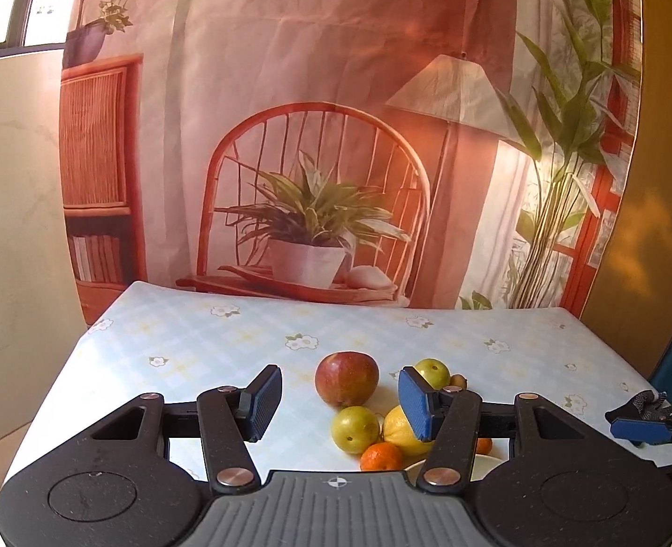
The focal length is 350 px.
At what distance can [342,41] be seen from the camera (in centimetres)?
48.5

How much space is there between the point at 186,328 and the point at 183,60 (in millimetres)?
437

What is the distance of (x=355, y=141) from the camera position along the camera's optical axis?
560 mm

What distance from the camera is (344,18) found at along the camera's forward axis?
466 mm

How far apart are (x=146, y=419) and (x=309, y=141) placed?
1.791 feet

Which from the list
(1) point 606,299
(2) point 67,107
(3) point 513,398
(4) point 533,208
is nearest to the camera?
(3) point 513,398

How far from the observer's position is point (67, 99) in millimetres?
458

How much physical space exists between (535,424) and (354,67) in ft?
1.879

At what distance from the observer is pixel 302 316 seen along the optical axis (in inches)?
21.01

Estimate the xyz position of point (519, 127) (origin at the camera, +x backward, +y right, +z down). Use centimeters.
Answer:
(-56.2, 34.6, -28.2)

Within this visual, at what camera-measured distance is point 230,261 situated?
64.9cm

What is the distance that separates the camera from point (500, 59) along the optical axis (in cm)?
50.0

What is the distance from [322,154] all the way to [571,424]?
559 mm

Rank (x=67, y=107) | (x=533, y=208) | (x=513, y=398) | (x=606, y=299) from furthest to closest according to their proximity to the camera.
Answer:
(x=606, y=299), (x=533, y=208), (x=67, y=107), (x=513, y=398)

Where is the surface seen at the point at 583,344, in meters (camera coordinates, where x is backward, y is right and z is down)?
(-0.537, 0.470, 0.130)

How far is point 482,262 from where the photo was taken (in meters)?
0.689

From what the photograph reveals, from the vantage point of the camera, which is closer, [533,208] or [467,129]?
[467,129]

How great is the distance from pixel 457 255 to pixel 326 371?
0.430 meters

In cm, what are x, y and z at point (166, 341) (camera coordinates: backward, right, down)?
(-42.7, -22.9, 8.9)

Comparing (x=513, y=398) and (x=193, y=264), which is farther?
(x=193, y=264)

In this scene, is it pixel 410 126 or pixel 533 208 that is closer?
pixel 410 126

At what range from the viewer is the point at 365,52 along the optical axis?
1.624 feet

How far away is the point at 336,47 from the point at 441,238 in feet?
1.303
